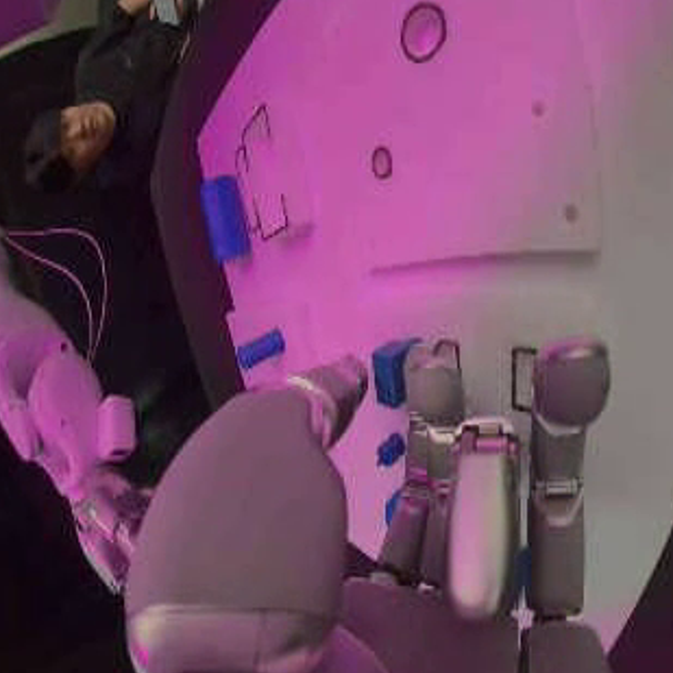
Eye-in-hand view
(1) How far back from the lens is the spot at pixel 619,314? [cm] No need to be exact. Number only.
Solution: 8
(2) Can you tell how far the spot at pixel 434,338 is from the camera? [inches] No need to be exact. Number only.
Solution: 5
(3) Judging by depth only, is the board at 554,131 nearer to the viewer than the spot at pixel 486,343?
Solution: Yes.
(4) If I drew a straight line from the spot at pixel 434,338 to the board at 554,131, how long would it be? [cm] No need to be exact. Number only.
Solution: 9
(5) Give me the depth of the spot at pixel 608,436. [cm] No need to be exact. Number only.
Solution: 9
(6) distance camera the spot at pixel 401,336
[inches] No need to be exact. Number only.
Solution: 6
